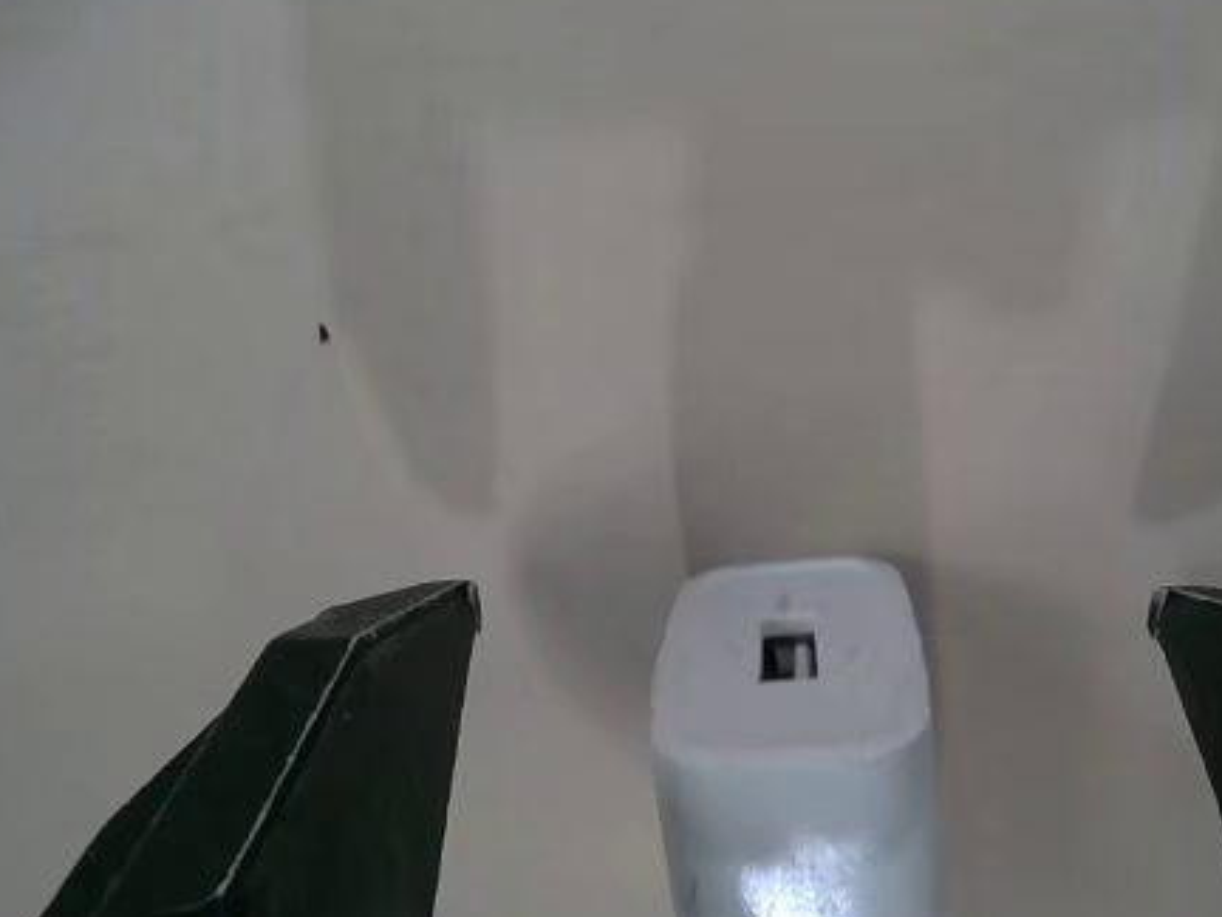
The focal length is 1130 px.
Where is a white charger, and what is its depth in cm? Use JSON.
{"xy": [796, 788], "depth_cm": 8.9}
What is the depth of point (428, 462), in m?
0.12
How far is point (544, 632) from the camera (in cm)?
12.2
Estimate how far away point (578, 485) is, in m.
0.12
